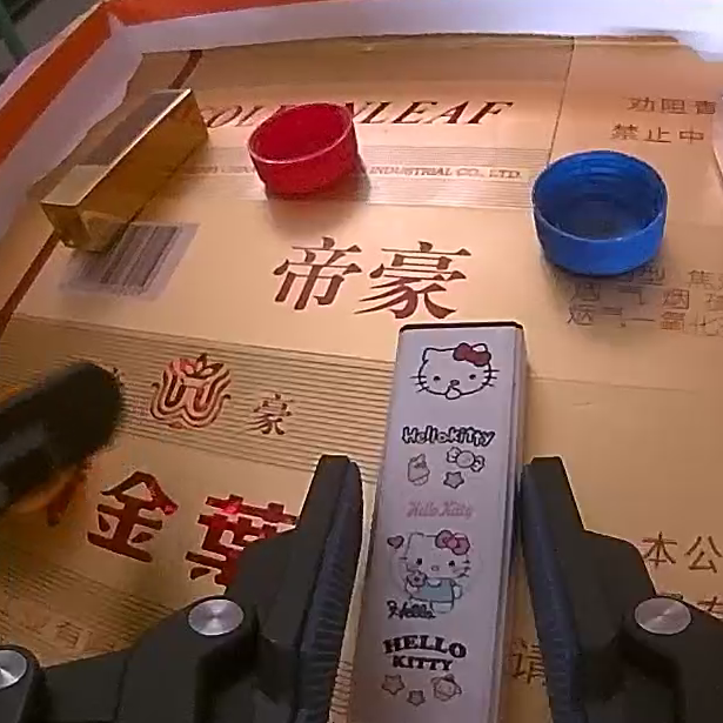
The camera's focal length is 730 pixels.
**Question:** Turning the image 90 degrees counterclockwise, in which half would the blue cap located at column 600, row 209 land, top or bottom? Answer in JSON.
**Answer:** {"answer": "top"}

**Question:** A vertical line starts at the photo's centre and slides sideways. To reach a side edge without ever crossing the blue cap located at column 600, row 209, which way should it slide, left or right? Answer in JSON.
**Answer:** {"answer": "left"}

